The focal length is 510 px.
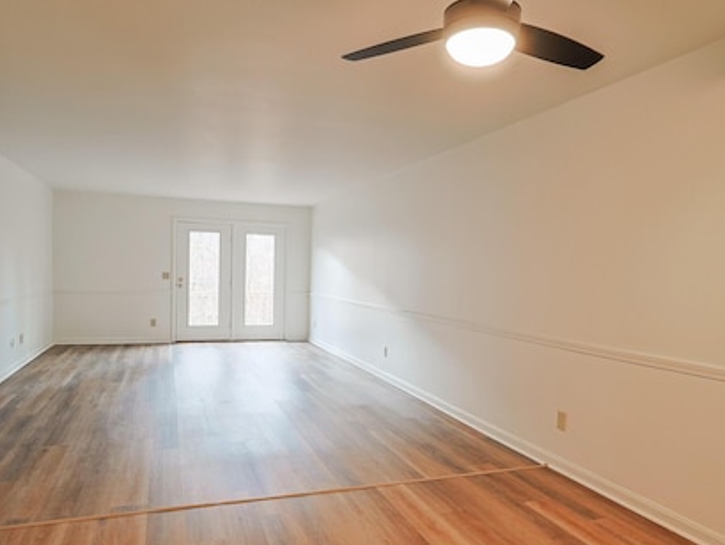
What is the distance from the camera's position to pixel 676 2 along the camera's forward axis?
6.58 feet

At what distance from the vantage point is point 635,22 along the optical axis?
85.2 inches

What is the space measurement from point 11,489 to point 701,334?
3.59 metres

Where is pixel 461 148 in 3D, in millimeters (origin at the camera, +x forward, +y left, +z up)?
(4248, -830, 1043)

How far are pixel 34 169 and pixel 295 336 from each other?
4.39 m

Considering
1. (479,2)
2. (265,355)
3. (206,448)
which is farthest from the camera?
(265,355)

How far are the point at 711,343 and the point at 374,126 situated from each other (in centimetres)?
250

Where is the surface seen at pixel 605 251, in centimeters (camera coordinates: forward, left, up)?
(291, -139, 12)

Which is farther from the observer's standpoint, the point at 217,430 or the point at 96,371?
the point at 96,371

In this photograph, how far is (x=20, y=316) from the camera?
18.9ft

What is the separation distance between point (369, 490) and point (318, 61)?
2326 millimetres

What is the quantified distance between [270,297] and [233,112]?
518 centimetres

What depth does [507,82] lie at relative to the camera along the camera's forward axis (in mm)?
2840

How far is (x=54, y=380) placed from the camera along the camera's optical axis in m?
5.20

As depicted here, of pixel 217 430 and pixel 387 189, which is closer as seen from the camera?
pixel 217 430

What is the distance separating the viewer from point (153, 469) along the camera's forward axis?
304cm

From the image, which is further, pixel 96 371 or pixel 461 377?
pixel 96 371

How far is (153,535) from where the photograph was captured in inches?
91.7

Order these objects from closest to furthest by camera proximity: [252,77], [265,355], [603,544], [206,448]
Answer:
1. [603,544]
2. [252,77]
3. [206,448]
4. [265,355]

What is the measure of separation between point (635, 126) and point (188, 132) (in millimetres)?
3111

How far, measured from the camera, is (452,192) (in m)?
4.37

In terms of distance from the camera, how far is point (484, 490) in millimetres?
2881

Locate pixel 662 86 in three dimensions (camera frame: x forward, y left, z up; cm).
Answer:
(259, -153, 95)
